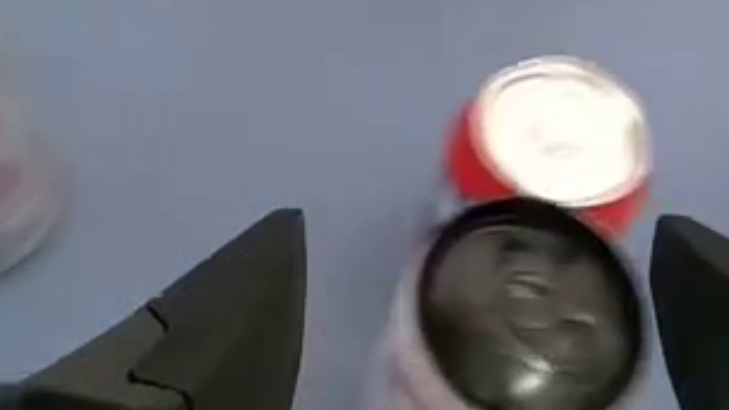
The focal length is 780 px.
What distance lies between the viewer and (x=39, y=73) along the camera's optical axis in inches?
14.77

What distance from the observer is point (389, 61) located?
15.71 inches

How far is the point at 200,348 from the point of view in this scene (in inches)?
2.75

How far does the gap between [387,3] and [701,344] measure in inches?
13.83

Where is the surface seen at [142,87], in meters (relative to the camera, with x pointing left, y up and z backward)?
(0.106, 0.057, -0.377)

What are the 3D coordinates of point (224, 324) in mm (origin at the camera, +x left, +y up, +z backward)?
(13, -11, -74)

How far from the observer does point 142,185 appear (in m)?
0.354

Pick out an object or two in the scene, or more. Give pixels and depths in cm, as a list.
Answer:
- red can (559, 140): 23.8 cm
- dark-topped can (528, 320): 17.5 cm

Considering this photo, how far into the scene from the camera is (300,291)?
0.101 meters

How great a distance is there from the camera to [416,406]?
186mm

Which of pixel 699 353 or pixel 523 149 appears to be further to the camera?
pixel 523 149

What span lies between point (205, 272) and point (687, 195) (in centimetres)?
34.1

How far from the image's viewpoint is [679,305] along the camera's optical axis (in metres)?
0.093

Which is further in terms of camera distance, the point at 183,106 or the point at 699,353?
the point at 183,106

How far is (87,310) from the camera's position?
12.86 inches

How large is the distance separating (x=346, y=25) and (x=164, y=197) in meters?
0.133

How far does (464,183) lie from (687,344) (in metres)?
0.152

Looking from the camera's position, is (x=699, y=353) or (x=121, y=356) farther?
(x=699, y=353)
